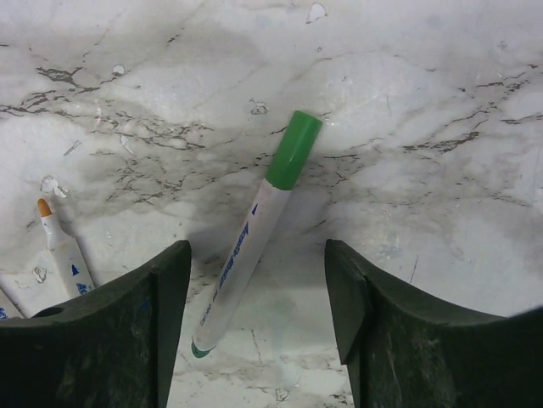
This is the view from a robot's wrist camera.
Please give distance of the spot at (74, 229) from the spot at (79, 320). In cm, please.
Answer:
10.4 cm
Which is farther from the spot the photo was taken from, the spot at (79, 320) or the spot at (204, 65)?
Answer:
The spot at (204, 65)
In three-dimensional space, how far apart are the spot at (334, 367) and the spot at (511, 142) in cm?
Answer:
13.3 cm
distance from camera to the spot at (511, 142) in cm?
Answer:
13.6 cm
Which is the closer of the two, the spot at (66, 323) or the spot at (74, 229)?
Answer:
The spot at (66, 323)
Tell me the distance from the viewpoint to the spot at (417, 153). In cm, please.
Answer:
13.9 cm
